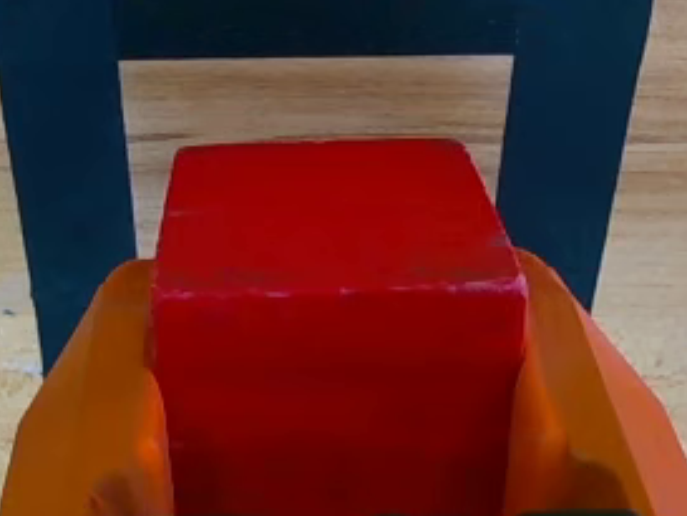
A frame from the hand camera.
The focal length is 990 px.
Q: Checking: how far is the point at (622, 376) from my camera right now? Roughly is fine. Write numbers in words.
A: One hundred fifteen millimetres
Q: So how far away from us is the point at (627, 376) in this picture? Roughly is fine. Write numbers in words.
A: One hundred sixteen millimetres
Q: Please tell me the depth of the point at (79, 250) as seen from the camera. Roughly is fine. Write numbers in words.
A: One hundred seventy-two millimetres
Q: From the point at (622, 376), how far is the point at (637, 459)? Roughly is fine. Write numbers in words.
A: Sixteen millimetres
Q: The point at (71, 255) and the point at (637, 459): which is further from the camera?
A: The point at (71, 255)
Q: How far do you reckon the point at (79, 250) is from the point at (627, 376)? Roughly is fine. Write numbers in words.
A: Ninety-eight millimetres
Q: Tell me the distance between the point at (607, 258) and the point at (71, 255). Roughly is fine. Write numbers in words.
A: Ninety-four millimetres
